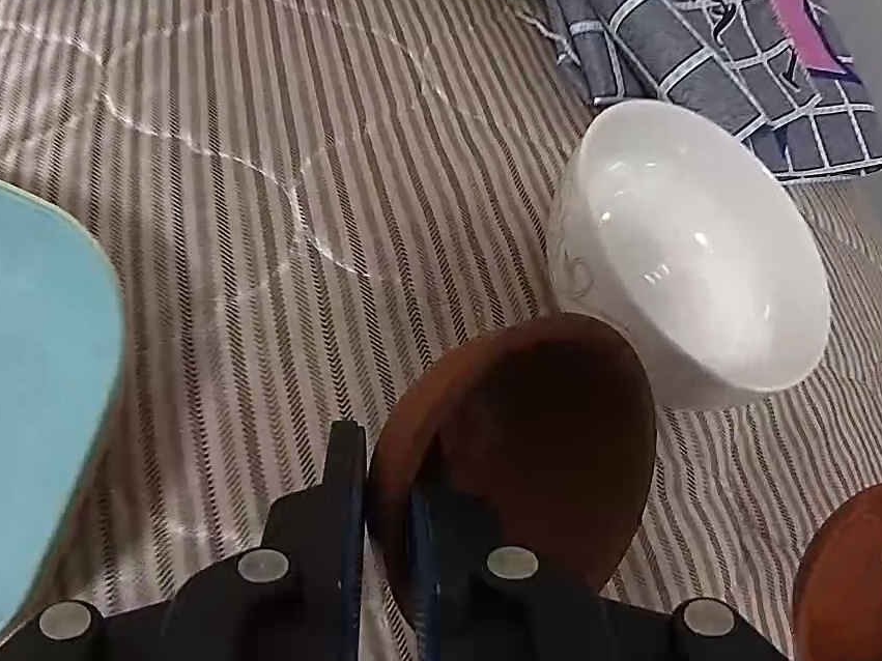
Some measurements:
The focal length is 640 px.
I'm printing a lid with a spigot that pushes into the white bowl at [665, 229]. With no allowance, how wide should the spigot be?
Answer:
~0.12 m
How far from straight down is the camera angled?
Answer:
~32 degrees
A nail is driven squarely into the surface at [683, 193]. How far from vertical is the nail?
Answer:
~43 degrees
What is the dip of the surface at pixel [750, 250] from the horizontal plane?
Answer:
~50 degrees
